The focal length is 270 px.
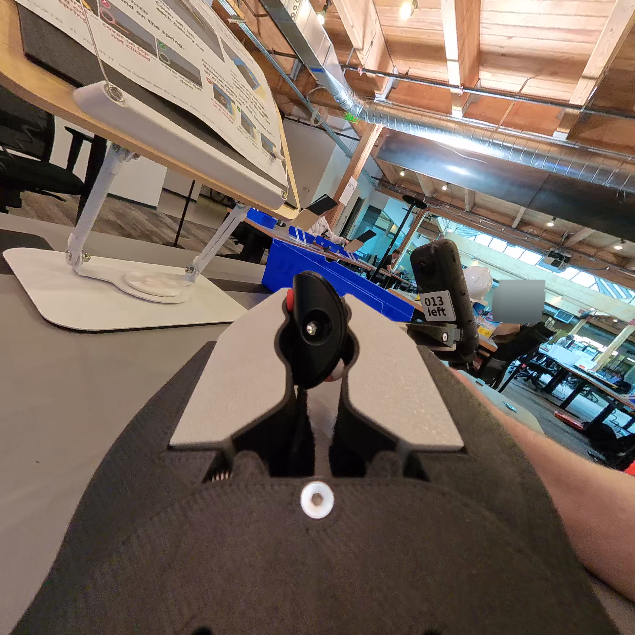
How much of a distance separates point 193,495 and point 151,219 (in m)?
4.579

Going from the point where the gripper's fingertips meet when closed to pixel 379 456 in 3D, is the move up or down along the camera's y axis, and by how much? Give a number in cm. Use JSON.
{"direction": "down", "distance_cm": 4.1}

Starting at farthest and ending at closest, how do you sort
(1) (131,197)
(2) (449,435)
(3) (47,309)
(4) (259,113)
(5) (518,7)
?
(1) (131,197) > (5) (518,7) > (4) (259,113) > (3) (47,309) > (2) (449,435)

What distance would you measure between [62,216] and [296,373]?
132.39 inches

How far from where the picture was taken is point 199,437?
6.4 cm

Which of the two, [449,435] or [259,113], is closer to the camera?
[449,435]

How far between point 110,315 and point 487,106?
193.44 inches

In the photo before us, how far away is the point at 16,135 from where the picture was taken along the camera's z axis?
1504mm

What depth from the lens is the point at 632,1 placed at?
1733 mm

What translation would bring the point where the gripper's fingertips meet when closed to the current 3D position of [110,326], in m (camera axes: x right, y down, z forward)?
(-0.185, 0.018, 0.095)

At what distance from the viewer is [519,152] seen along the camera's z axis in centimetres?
308.9

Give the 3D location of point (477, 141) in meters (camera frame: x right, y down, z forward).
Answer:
(1.976, -2.168, 3.285)

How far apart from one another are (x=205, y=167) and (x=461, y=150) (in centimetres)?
477.1

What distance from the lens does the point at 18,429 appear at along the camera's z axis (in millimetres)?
142

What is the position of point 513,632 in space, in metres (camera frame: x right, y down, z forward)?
(0.026, 0.042, 0.036)

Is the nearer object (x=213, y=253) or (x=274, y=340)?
(x=274, y=340)

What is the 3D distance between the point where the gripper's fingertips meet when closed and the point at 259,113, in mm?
361

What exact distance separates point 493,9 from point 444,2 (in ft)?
2.177

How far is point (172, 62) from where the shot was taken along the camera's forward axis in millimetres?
253

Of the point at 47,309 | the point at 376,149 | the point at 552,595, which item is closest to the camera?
the point at 552,595

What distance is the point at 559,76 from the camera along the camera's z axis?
112.90 inches

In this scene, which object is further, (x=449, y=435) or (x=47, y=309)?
(x=47, y=309)

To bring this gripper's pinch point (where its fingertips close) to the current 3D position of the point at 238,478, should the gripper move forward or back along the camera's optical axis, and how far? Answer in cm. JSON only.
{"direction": "back", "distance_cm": 9.1}

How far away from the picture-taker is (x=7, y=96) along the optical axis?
141.7 centimetres

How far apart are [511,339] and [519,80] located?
10.962 feet

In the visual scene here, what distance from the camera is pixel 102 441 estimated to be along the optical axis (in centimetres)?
15.6

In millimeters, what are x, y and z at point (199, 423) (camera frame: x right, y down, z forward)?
(-30, 27, 67)
